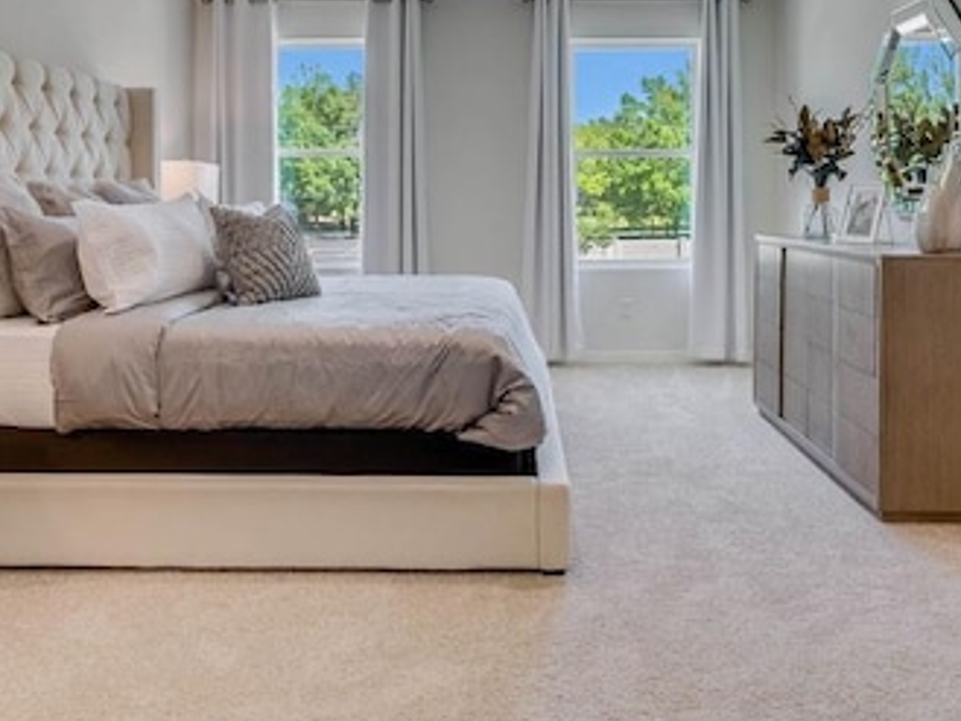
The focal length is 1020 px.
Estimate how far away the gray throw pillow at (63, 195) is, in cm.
388.5
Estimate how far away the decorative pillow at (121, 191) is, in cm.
437.1
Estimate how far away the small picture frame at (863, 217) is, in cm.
482.8
